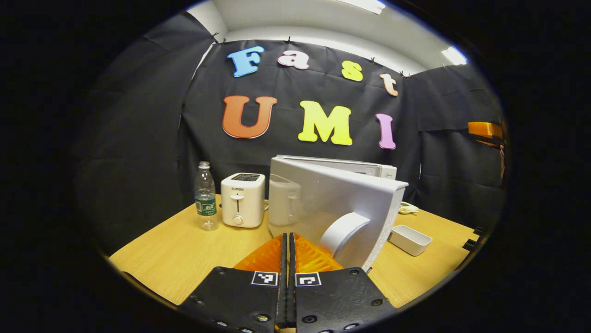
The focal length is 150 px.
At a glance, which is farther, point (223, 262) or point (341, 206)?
point (223, 262)

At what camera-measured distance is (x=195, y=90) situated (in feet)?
2.166

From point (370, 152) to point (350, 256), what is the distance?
0.944m

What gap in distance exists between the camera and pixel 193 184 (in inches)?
29.08

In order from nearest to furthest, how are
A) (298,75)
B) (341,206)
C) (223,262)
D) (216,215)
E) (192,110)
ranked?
(341,206) → (223,262) → (216,215) → (192,110) → (298,75)

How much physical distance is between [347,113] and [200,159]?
0.984 m

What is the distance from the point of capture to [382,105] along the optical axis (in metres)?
0.897

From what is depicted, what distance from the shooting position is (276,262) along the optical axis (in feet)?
0.292

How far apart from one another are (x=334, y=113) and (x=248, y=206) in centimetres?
79.9

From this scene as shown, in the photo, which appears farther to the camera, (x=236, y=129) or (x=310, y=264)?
(x=236, y=129)

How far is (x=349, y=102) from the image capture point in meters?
0.866

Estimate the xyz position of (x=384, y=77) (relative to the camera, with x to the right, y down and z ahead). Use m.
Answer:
(0.810, -0.928, 0.869)

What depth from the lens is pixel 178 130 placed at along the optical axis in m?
0.640

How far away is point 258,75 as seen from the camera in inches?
29.33

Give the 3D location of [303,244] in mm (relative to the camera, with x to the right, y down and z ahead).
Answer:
(9, 77, 117)

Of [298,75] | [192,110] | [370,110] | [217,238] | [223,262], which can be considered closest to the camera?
[223,262]

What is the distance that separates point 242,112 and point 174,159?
508 mm

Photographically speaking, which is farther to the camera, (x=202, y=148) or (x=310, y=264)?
(x=202, y=148)

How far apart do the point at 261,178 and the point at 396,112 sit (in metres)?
1.180

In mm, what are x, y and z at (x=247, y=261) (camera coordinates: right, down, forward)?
(-34, 78, 87)

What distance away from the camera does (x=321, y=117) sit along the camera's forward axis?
841 mm

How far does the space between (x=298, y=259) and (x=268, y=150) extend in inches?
29.53

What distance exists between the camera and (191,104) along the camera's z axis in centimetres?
67.1
